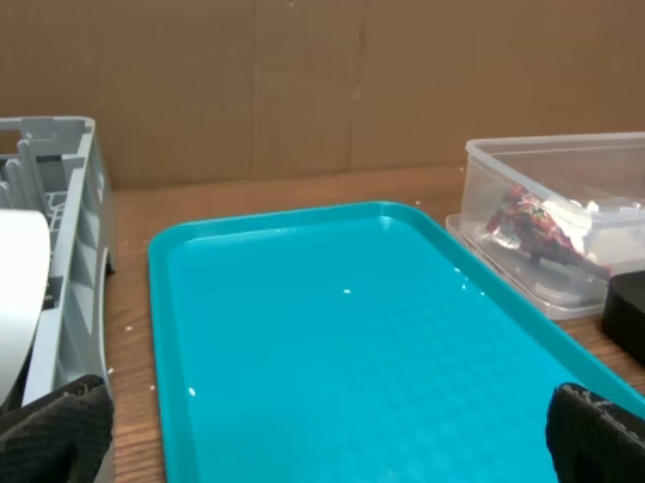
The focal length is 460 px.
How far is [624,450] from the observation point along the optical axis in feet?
0.23

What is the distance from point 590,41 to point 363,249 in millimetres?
554

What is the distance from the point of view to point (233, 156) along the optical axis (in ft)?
2.00

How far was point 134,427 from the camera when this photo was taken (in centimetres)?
28.3

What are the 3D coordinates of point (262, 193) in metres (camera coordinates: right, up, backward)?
(-0.079, 0.063, -0.599)

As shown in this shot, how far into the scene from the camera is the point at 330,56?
0.58 meters

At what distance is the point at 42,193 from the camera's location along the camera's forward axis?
1.609 feet

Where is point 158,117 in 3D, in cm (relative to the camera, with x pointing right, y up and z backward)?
(-19.8, 15.0, -55.2)

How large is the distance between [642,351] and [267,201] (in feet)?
1.36

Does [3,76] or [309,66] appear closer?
[3,76]

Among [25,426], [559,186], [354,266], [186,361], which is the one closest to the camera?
[25,426]

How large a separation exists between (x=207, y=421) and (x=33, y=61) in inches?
16.94

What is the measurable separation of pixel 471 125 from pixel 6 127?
613 millimetres

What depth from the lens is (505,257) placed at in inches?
17.87

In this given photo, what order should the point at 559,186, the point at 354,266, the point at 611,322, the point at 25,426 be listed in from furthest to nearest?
1. the point at 559,186
2. the point at 354,266
3. the point at 611,322
4. the point at 25,426

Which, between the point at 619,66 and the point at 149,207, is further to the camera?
the point at 619,66

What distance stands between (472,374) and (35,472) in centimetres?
30.9

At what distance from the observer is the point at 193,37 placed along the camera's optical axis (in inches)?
20.51

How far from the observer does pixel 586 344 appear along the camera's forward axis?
1.220ft

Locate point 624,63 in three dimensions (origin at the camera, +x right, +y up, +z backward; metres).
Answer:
(0.514, 0.302, -0.757)

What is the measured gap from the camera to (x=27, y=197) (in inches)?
18.05

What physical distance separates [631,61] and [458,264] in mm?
594
